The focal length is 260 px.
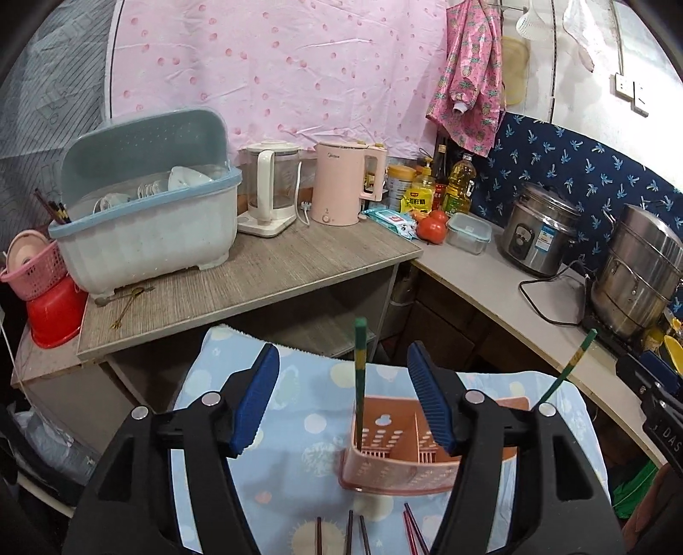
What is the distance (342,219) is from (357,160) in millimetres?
173

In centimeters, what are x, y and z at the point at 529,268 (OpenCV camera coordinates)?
(59.6, -2.9, 68.0)

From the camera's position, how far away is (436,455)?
281 millimetres

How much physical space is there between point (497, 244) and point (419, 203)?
0.347 metres

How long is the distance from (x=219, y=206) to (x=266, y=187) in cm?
16.9

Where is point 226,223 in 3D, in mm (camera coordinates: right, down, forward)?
(-219, -101, 458)

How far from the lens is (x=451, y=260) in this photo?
69.8 cm

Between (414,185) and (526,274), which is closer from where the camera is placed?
(526,274)

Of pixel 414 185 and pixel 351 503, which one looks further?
pixel 414 185

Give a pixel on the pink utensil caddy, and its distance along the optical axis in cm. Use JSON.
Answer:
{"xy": [401, 453], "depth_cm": 23.7}

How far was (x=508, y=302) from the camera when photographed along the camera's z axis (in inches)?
21.96

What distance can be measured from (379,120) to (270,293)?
0.770 m

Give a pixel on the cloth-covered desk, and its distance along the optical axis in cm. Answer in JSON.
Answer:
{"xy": [295, 431], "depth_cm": 30.4}

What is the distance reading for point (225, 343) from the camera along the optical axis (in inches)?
15.42

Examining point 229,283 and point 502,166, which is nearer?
point 229,283

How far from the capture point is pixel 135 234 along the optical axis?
341 millimetres

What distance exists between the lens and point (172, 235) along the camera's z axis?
15.36 inches

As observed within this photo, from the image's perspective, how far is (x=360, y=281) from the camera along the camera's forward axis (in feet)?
2.855

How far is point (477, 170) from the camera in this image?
1.033m
